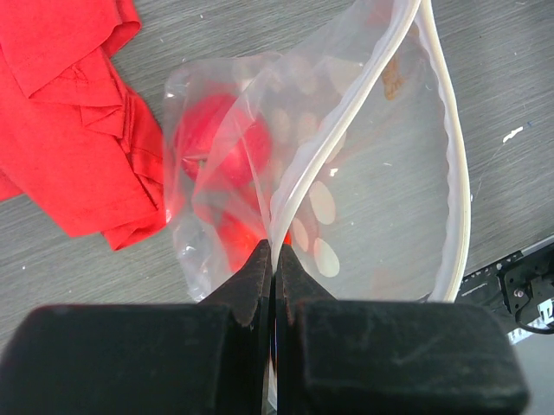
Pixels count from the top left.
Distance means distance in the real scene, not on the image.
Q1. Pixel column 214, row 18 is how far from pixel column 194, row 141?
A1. Estimated: 117 mm.

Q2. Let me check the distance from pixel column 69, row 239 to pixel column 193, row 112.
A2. I get 168 mm.

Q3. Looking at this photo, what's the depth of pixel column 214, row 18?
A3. Pixel column 214, row 18 sits about 313 mm away.

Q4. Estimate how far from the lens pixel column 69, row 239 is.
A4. Roughly 319 mm.

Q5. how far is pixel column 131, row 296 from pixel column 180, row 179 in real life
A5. 130 mm or so.

